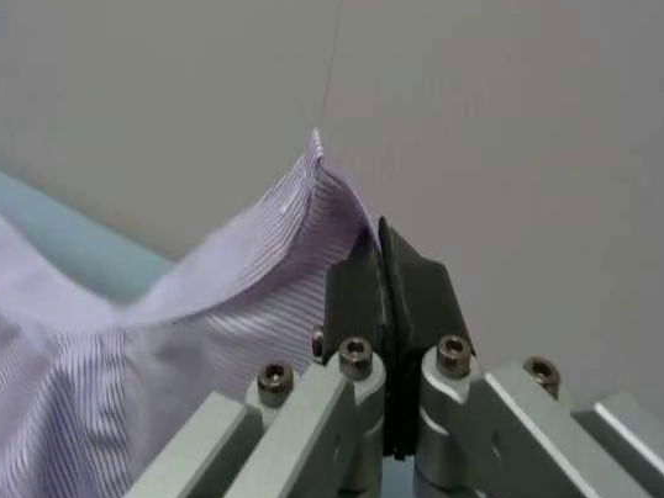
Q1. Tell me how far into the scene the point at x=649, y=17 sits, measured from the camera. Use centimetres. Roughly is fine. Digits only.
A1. 43

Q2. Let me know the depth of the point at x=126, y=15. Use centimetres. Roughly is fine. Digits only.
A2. 66

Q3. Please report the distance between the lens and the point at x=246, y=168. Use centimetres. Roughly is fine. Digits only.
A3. 62

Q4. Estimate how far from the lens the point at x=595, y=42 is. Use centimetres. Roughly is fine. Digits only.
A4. 45

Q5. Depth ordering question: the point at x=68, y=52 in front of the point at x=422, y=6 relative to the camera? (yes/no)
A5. No.

